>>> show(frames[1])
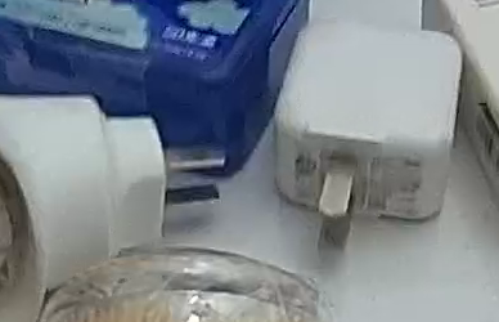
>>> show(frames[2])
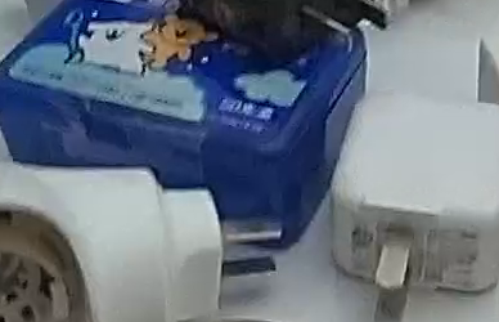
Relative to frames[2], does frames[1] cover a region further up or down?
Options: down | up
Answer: down
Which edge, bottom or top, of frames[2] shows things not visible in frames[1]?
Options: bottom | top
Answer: top
